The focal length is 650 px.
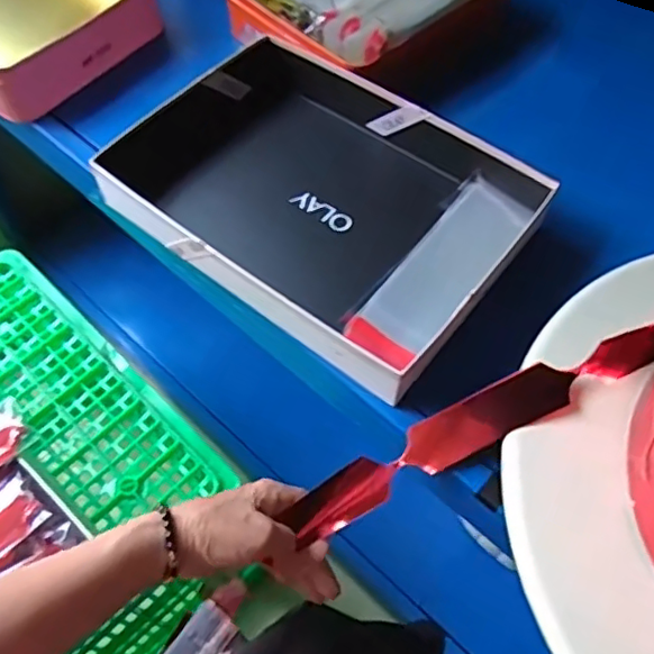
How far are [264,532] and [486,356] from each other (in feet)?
0.676

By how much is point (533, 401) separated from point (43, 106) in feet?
1.674

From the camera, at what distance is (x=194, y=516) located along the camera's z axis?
0.409 m

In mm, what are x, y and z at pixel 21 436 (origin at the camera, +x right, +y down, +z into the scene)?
(-273, 98, 578)

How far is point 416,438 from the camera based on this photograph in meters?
0.448

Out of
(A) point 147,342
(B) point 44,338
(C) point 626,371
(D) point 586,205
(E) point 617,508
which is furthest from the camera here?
(A) point 147,342

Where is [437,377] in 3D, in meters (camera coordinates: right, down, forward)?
(0.081, 0.037, 0.472)

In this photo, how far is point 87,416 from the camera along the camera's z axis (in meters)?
0.720

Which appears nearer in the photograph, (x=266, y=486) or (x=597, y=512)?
(x=597, y=512)

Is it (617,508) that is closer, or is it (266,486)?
(617,508)

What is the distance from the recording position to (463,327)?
500 millimetres

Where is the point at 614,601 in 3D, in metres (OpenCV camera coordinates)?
(0.174, 0.166, 0.390)

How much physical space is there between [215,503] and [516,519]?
0.631ft

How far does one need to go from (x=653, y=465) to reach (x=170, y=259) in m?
0.382

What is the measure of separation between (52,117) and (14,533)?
1.269 feet

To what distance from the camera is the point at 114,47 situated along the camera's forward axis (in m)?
0.640

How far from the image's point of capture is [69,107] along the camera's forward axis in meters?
0.631

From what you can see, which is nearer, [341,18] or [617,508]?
[617,508]

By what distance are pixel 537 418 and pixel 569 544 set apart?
0.081 metres

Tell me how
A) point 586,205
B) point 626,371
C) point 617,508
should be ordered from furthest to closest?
1. point 586,205
2. point 626,371
3. point 617,508

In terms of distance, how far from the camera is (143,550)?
39.1 cm

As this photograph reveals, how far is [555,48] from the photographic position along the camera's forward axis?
2.207 feet

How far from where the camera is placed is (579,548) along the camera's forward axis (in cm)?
40.3
